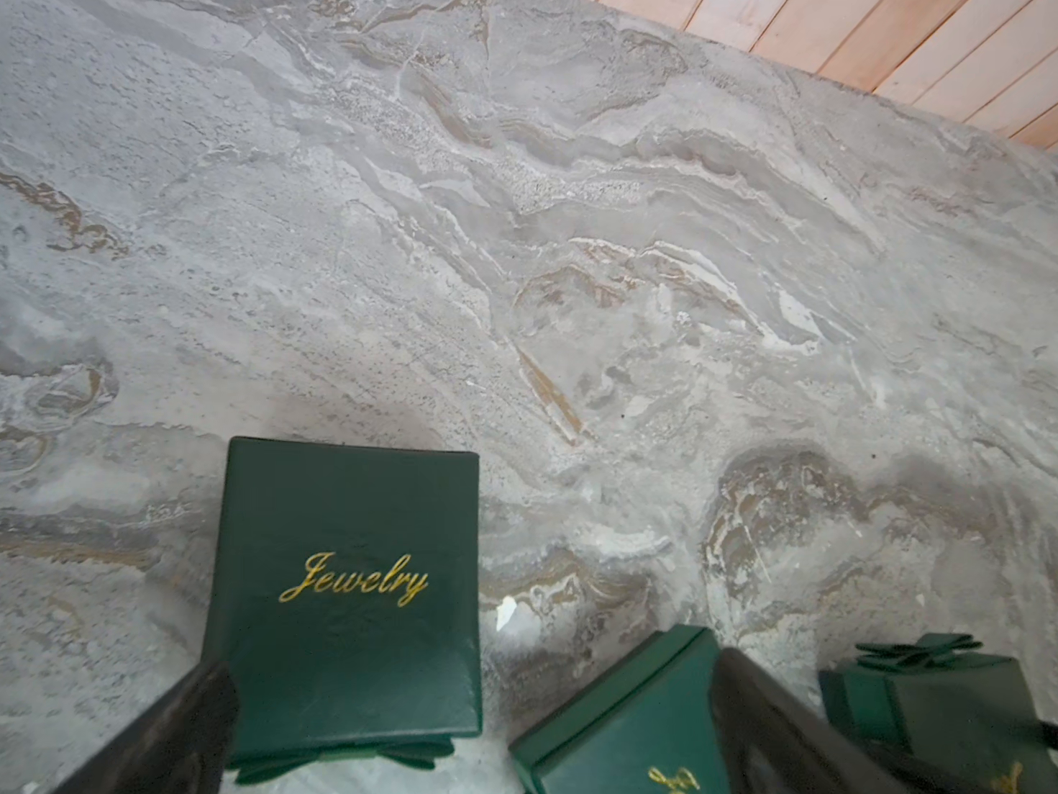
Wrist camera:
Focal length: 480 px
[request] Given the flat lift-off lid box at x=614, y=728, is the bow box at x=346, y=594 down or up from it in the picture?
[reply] up
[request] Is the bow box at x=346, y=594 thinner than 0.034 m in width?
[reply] no
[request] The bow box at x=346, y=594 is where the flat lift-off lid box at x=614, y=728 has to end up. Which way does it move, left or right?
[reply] left
